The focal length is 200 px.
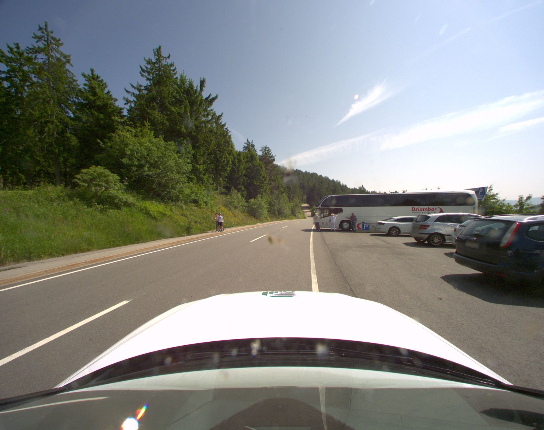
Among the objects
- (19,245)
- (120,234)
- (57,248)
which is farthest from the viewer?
(120,234)

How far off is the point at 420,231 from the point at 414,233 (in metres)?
0.51

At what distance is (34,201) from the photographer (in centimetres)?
949

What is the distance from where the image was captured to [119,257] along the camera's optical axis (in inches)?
302

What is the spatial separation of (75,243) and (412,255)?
13.5 m

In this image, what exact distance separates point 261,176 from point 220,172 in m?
13.1

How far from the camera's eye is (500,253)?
3.91 metres

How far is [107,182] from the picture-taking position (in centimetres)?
1219

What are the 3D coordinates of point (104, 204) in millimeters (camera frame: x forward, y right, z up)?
(12558, -10591, 586)

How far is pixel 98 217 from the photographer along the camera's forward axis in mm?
10965

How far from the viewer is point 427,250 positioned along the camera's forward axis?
332 inches

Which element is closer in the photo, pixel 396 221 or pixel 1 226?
pixel 1 226

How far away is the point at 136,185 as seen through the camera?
55.8 ft

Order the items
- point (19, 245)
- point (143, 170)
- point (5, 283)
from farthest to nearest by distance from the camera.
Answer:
1. point (143, 170)
2. point (19, 245)
3. point (5, 283)

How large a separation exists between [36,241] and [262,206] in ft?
106

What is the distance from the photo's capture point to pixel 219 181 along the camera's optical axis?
40.1m

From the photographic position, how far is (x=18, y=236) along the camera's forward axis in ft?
22.9

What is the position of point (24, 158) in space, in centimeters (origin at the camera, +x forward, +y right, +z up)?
(2681, -3317, 721)

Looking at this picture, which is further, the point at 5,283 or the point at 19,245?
the point at 19,245

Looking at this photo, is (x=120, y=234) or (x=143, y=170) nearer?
(x=120, y=234)

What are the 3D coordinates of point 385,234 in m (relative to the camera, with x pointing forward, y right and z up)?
(15.20, 8.19, -1.53)

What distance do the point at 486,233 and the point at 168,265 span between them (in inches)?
325

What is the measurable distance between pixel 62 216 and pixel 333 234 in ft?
51.6
